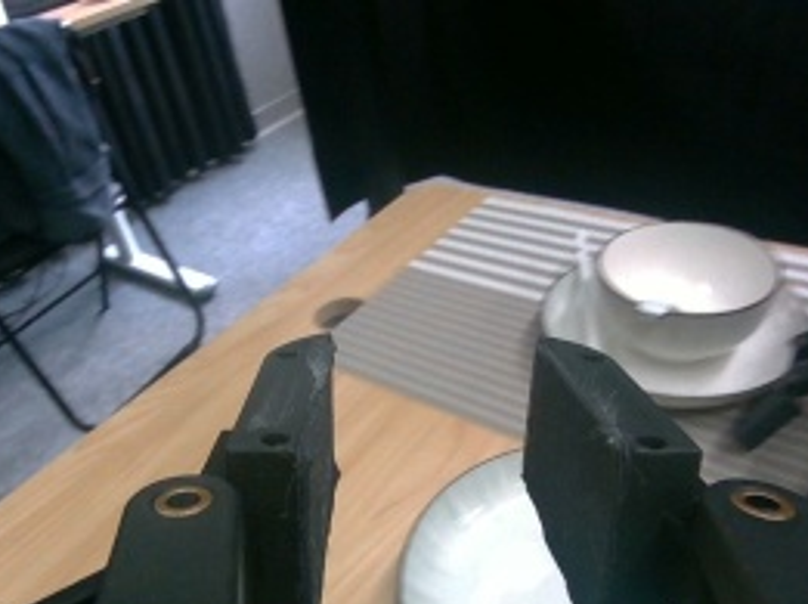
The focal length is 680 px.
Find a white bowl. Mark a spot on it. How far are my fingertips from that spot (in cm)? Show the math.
Where the fingertips would meet: pixel (431, 385), depth ≈ 11.2 cm
White bowl: pixel (688, 274), depth ≈ 48.8 cm
Forward = object depth − fingertip depth = 48.8 − 11.2 = 37.6 cm
Right of the fingertips ≈ 22.1 cm
Down from the fingertips ≈ -7.4 cm
Distance = √(forward² + right² + down²) = √(37.6² + 22.1² + (-7.4)²) = 44.2 cm
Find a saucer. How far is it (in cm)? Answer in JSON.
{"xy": [707, 382], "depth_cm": 45.4}
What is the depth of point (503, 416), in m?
0.47
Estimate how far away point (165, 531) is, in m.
0.07
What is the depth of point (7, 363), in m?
1.80
